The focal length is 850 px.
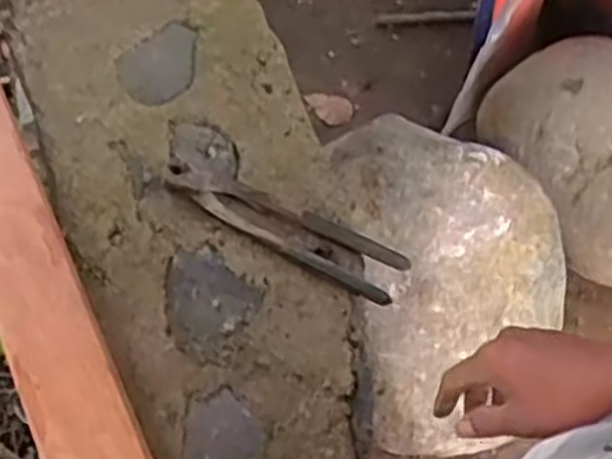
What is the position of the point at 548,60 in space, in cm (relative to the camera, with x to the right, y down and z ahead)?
(38.3, -26.7, 134.2)

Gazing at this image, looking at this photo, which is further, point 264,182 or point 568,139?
point 568,139

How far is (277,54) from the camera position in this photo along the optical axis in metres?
0.81

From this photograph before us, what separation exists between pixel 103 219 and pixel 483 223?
0.57 meters

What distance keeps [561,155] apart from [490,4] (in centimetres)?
30.7

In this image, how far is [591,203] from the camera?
1276mm

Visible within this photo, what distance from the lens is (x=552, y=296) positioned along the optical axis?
1.20 meters

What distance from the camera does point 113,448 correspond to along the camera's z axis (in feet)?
1.91

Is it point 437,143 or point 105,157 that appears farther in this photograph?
point 437,143

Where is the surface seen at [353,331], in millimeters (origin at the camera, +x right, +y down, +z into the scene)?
(39, 83, 689)

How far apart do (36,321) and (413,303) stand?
0.62 meters

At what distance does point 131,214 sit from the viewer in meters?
0.72

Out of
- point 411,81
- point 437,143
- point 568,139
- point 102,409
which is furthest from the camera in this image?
point 411,81

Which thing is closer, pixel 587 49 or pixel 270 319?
pixel 270 319

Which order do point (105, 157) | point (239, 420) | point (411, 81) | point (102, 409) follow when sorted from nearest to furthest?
1. point (102, 409)
2. point (239, 420)
3. point (105, 157)
4. point (411, 81)

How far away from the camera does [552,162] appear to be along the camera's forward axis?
1315 millimetres

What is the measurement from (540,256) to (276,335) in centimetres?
60.6

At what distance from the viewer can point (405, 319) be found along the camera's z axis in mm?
1141

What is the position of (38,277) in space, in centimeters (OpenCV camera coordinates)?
(-20.0, 3.6, 62.8)

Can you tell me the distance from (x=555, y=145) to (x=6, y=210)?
0.91 meters

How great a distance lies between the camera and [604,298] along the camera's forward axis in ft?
4.87

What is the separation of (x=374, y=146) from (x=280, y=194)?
0.42 metres

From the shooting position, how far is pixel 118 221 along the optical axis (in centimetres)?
71.9
